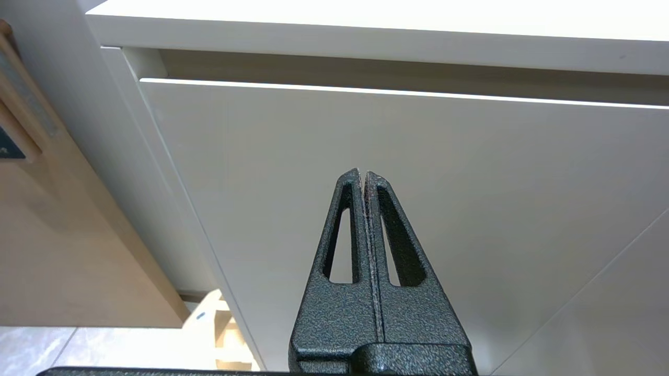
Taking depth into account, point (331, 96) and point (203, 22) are 84 millimeters apart.
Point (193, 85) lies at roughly 217 millimeters from the camera.
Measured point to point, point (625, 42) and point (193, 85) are 248 millimeters apart.
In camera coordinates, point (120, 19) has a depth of 195 millimeters.
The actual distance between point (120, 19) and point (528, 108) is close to 248 millimeters.
